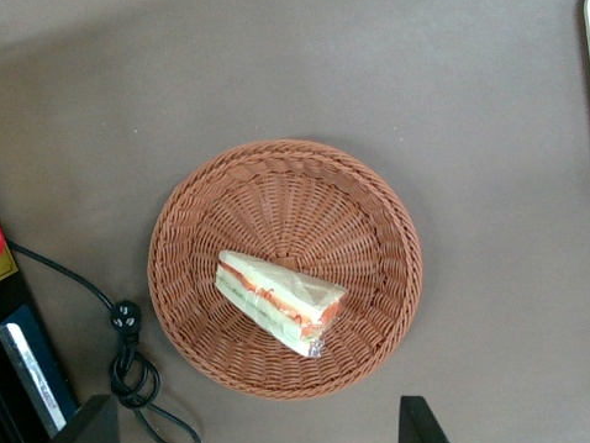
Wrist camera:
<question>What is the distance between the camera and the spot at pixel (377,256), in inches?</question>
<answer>approximately 21.9 in</answer>
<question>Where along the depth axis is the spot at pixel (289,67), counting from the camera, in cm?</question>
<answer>approximately 51.9 cm</answer>
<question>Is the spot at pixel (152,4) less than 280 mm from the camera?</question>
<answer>no</answer>
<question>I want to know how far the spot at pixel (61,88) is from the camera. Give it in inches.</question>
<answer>approximately 20.7 in</answer>
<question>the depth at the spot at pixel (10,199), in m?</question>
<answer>approximately 0.552 m</answer>
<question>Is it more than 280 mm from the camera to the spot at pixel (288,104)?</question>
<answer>yes</answer>
